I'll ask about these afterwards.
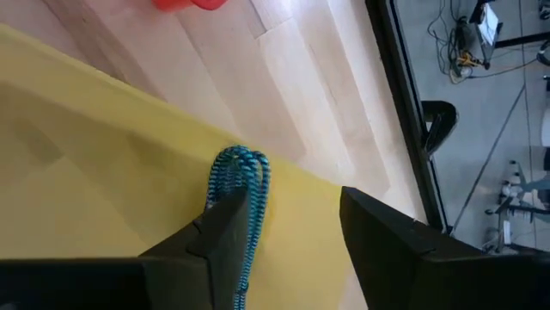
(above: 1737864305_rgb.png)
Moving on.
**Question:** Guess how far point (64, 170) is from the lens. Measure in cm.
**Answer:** I'd estimate 13.9cm.

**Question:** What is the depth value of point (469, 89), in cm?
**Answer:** The camera is 252.8cm from point (469, 89).

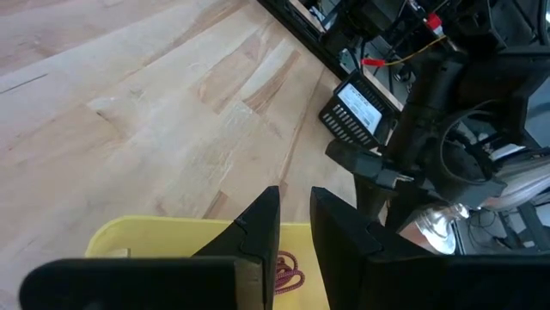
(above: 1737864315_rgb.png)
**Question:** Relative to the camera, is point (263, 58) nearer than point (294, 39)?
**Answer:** yep

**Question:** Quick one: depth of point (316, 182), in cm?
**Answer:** The depth is 36.4cm.

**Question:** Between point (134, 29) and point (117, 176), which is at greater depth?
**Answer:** Looks like point (134, 29).

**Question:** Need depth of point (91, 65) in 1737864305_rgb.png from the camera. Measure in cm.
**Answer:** About 14.3cm.

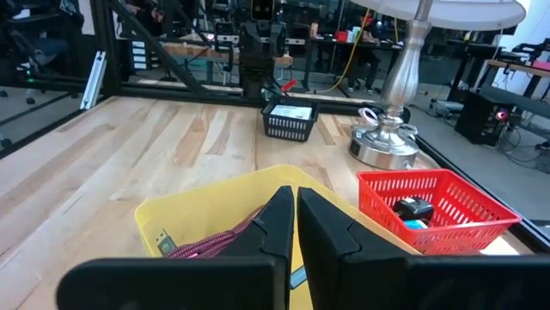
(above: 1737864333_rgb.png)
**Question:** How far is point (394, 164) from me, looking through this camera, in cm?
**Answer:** The depth is 50.6cm.

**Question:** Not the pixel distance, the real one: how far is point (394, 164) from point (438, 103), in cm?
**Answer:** My estimate is 377.9cm.

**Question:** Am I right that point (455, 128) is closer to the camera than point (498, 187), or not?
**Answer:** nope

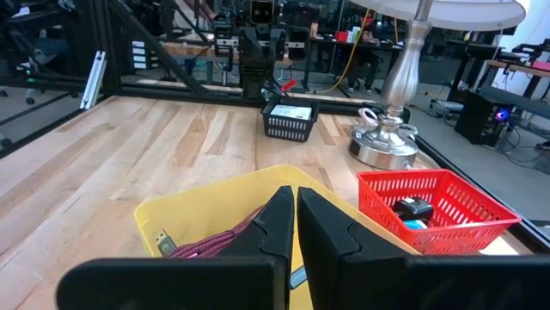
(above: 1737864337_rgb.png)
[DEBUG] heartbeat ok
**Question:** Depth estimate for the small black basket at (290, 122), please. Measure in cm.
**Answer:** Estimated at 55.9cm.

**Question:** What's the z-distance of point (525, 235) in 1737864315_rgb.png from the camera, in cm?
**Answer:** I'd estimate 287.9cm.

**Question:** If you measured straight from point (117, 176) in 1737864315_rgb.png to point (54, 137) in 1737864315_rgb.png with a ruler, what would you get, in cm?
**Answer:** Roughly 5.0cm.

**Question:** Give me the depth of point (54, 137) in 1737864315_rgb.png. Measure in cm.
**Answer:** Depth: 20.0cm.

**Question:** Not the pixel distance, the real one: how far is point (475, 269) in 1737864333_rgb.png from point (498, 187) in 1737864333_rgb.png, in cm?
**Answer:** 285.5cm or so.

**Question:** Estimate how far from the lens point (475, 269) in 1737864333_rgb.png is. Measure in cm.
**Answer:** I'd say 3.5cm.

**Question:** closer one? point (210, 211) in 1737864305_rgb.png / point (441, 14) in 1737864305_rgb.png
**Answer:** Point (210, 211) in 1737864305_rgb.png is closest.

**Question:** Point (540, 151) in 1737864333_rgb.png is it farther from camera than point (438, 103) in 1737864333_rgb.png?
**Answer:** nope

